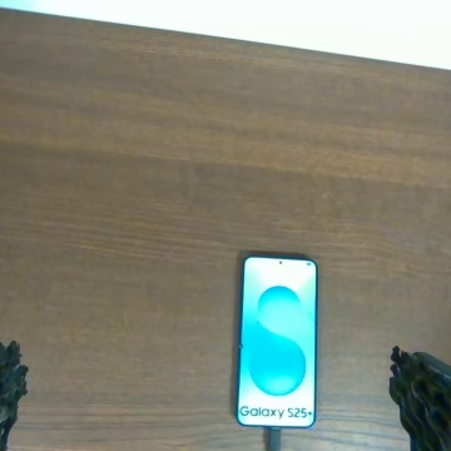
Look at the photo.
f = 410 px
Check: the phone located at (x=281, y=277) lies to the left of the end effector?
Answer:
No.
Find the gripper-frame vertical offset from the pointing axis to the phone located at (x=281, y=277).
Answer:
15.0 centimeters down.
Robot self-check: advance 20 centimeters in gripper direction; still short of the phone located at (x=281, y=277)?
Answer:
Yes.
